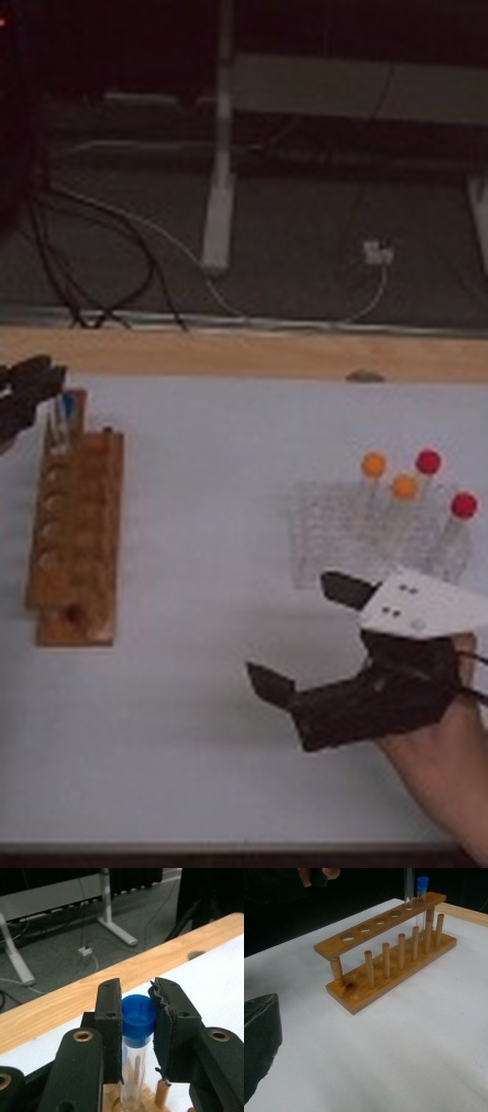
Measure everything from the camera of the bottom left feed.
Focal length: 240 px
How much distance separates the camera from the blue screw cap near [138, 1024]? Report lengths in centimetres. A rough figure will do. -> 9 centimetres
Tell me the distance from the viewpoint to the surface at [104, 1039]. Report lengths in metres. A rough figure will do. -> 0.08 metres
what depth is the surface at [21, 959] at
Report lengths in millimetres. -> 1504 millimetres
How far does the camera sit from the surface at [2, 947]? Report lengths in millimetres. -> 1692 millimetres
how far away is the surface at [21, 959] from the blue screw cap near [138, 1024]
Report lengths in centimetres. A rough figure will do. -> 157 centimetres
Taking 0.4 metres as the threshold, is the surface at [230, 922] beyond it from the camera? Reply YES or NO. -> YES
